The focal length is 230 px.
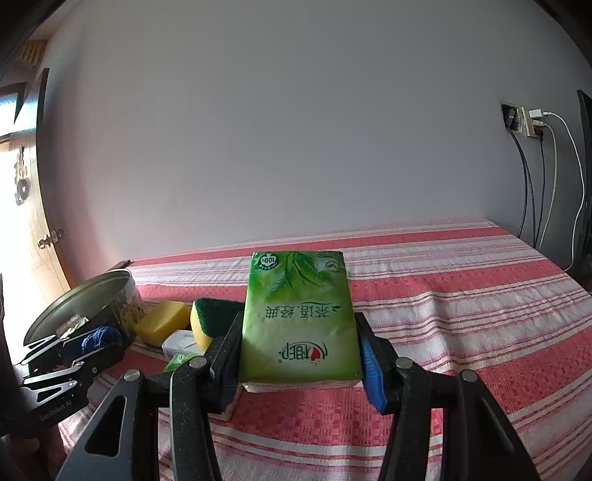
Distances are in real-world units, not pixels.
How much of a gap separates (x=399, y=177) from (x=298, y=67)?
1.069 ft

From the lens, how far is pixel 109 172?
1.881 ft

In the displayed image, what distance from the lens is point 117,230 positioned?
2.113ft

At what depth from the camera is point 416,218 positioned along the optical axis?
0.476 metres

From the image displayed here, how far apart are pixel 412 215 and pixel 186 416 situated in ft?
1.743

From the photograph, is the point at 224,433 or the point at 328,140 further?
the point at 328,140

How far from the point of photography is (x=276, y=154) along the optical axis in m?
0.484

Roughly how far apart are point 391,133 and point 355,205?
179 mm

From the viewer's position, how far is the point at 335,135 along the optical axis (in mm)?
450

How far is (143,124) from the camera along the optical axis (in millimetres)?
501

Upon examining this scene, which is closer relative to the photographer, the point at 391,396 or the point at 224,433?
the point at 391,396

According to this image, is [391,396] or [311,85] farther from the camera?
[311,85]

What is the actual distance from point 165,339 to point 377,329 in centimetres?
22.8

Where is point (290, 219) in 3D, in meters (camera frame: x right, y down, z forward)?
(-0.013, -0.047, 0.530)

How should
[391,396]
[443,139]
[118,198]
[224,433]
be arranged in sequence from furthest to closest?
[118,198], [443,139], [224,433], [391,396]

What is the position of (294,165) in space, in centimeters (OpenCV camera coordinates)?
(-0.4, -16.3, 48.7)

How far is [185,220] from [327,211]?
37.3 cm

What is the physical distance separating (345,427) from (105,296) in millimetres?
470

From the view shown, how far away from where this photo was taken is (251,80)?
1.408 ft

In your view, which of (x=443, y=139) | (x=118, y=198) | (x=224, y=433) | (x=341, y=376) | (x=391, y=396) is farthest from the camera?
(x=118, y=198)

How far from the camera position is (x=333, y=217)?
51.1cm

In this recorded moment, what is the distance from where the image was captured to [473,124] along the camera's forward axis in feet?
1.220

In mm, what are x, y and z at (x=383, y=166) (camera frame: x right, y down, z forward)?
(185, -158, 453)
